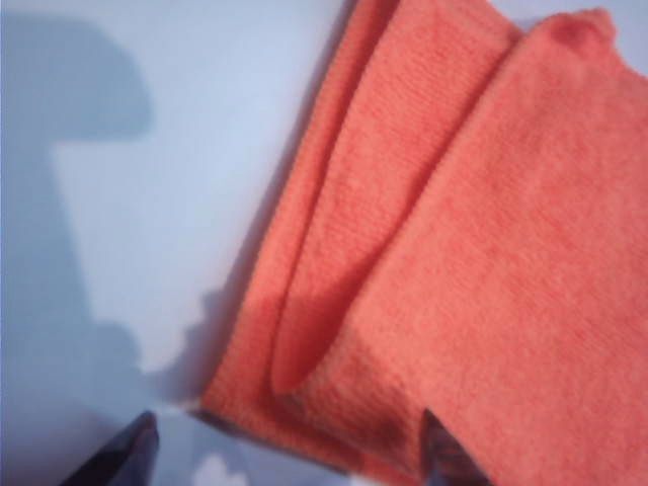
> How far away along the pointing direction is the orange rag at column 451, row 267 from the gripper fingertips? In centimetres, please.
5
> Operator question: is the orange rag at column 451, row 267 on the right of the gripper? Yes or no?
yes
